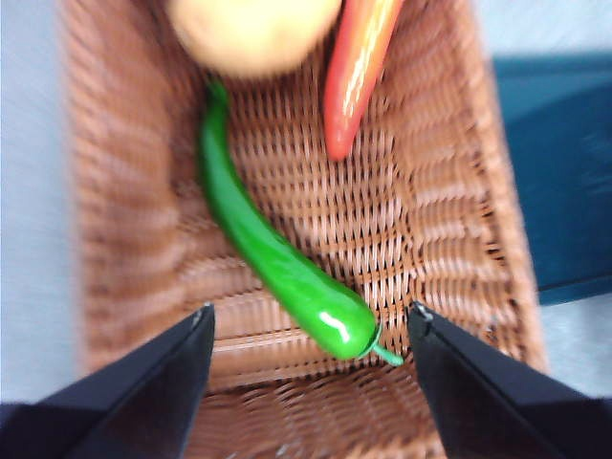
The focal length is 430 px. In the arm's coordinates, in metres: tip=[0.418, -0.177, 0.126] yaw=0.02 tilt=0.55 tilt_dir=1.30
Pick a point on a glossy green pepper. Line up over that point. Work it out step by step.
Glossy green pepper: pixel (277, 258)
Where the gripper would land: (283, 312)
Gap right in the picture ≈ -0.003 m
Gap up in the picture ≈ 0.027 m
Picture right, in the arm's axes = (cos(yaw), sin(yaw)) = (cos(0.02), sin(0.02)) = (1.000, 0.020)
Picture up, in the arm's axes = (-sin(yaw), cos(yaw)) = (-0.020, 1.000)
Move = gap right × picture right + gap up × picture up = -0.003 × (1.000, 0.020) + 0.027 × (-0.020, 1.000) = (-0.004, 0.027) m
Target = tip + move = (0.418, -0.177) + (-0.004, 0.027) = (0.414, -0.150) m
Length of the move = √((-0.004)² + 0.027²) = 0.027 m
Lined up before the move (within 0.02 m)? 0.027 ≥ 0.02, so no
